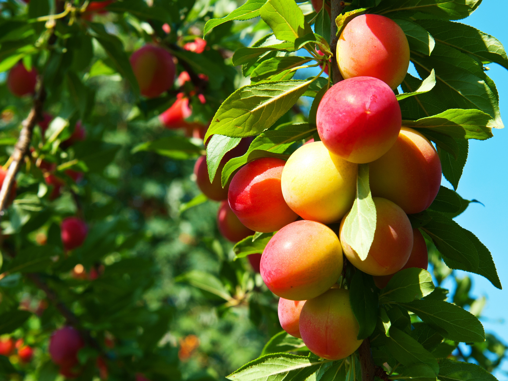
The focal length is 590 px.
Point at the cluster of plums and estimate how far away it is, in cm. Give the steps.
Pixel: (333, 192)
Opposite edges: (290, 334), (392, 22)
Span in pixels = sqrt((392 - 290)**2 + (334 - 22)**2) = 328 px
Physical span ~ 14.9 cm
Distance = focal length * physical span / span in pixels = 590 * 14.9 / 328 = 26.8 cm
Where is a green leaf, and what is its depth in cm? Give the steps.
Pixel: (255, 107)
Opposite edges: (204, 136), (310, 81)
Span in pixels = sqrt((310 - 204)**2 + (136 - 81)**2) = 119 px
Physical span ~ 5.7 cm
Distance = focal length * physical span / span in pixels = 590 * 5.7 / 119 = 28.3 cm
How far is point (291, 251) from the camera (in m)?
0.264
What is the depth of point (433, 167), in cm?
27.0
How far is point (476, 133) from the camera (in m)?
0.272
